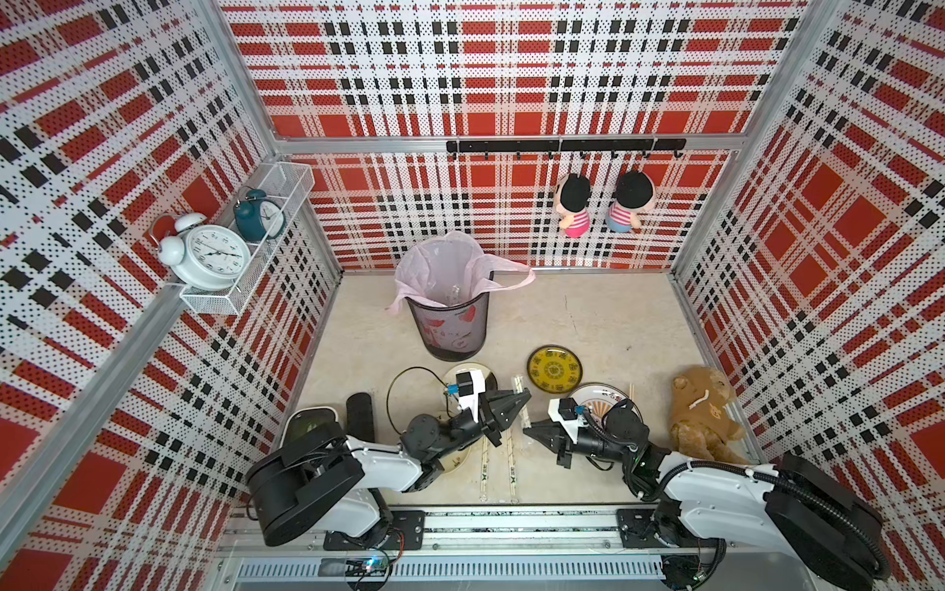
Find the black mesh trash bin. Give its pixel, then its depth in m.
(451, 333), 0.891 m
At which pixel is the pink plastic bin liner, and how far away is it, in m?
(453, 269), 0.964 m
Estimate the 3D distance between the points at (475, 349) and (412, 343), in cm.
19.0
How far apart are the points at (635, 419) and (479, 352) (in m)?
0.499
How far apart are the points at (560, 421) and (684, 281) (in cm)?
86.2
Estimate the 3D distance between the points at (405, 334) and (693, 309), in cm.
93.4
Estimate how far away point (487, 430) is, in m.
0.620
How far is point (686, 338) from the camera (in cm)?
107.3
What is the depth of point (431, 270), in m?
0.958
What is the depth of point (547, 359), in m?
1.013
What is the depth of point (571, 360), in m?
1.003
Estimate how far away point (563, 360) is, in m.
1.009
